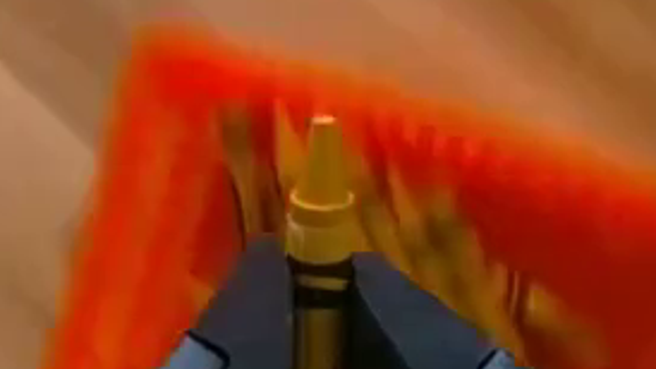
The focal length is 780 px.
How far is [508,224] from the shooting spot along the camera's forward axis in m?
0.199

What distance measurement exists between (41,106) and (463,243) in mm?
134

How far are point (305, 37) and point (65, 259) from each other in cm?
10.2

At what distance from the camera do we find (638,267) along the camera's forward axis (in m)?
0.192

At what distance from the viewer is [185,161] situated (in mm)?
182

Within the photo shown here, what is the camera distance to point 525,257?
202 millimetres

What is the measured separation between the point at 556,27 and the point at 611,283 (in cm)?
6.7

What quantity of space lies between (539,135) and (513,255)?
3.4cm

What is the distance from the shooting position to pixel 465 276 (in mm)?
201

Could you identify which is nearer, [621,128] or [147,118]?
[147,118]

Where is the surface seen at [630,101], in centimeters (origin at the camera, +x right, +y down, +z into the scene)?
(7.8, -2.2, 20.8)

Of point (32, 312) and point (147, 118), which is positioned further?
point (32, 312)

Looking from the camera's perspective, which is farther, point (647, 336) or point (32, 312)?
point (32, 312)

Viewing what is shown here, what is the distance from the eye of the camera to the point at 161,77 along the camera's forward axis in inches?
6.90

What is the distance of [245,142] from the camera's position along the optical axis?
18.3cm

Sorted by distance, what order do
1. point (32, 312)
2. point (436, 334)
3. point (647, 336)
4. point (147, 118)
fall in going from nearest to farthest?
1. point (436, 334)
2. point (147, 118)
3. point (647, 336)
4. point (32, 312)

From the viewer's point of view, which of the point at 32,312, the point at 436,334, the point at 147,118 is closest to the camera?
the point at 436,334

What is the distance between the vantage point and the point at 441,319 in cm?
8.5

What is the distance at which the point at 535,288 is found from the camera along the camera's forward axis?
0.204 meters

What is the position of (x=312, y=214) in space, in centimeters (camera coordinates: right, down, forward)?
(-0.2, 0.4, 9.8)

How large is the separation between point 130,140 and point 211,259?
0.037m

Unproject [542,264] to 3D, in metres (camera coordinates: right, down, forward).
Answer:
(0.053, 0.020, 0.202)

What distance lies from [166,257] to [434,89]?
86mm
